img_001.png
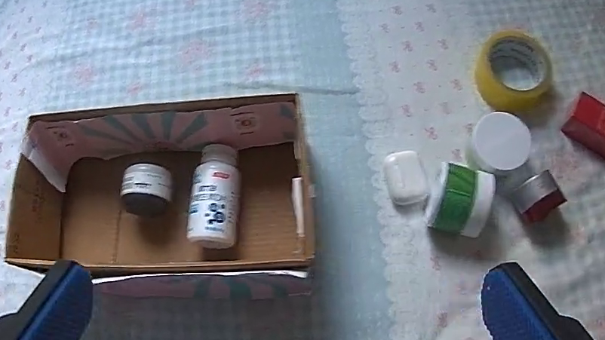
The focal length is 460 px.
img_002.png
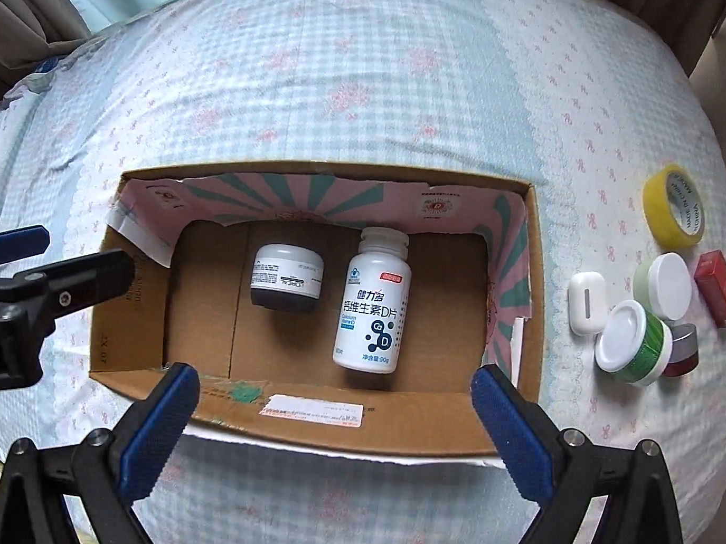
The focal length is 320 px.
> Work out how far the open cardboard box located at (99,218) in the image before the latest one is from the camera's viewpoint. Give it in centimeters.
approx. 50.8cm
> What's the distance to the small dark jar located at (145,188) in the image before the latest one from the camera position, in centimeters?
approx. 47.1cm
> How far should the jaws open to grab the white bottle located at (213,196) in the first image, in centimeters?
approx. 5.1cm
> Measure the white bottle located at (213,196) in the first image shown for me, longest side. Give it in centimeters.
approx. 11.2cm
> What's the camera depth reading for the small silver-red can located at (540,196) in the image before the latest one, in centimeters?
approx. 41.7cm
